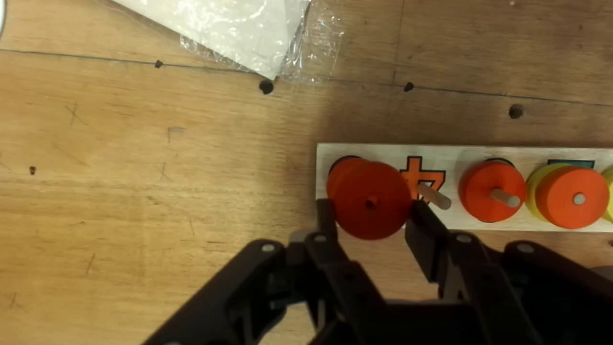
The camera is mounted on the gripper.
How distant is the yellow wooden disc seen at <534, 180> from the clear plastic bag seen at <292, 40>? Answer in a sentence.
The distance of the clear plastic bag seen at <292, 40> from the yellow wooden disc seen at <534, 180> is about 0.170m.
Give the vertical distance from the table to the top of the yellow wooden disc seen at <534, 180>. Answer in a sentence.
Measured up from the table, the highest point of the yellow wooden disc seen at <534, 180> is at 0.016m.
